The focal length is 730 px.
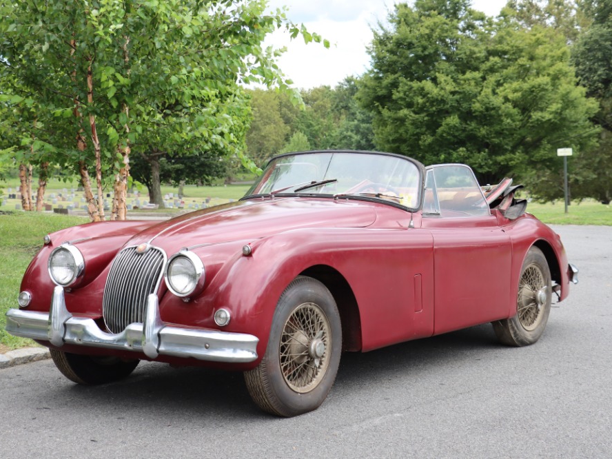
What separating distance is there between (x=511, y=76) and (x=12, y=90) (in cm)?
2706

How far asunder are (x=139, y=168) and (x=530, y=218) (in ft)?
126

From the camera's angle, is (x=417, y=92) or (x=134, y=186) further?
(x=417, y=92)

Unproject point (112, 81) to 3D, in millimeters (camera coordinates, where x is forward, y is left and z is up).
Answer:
(9123, 2431, 1859)

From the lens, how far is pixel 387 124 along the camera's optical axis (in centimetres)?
3625

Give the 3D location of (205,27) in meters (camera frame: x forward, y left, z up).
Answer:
(9.87, 1.37, 2.74)

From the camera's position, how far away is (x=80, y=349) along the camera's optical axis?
4391mm

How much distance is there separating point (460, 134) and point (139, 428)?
30.7 metres

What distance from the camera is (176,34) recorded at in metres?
9.34

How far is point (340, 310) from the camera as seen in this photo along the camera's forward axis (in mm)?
4785

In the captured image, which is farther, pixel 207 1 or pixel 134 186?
pixel 134 186

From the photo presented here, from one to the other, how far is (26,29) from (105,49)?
39.4 inches

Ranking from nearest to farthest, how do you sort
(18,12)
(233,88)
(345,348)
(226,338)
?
(226,338), (345,348), (18,12), (233,88)

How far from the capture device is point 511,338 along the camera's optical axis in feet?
20.8

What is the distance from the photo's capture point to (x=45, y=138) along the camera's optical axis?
37.5ft

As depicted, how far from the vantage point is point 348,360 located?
5.91 metres

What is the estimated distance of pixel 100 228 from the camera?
17.6ft

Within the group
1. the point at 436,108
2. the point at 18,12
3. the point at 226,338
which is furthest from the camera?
the point at 436,108

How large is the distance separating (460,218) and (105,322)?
2.99 meters

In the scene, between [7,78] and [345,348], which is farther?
[7,78]

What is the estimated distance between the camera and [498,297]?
235 inches

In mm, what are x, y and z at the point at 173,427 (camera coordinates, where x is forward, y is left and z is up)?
(4111, 751, -1121)

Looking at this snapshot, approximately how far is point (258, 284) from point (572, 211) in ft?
103
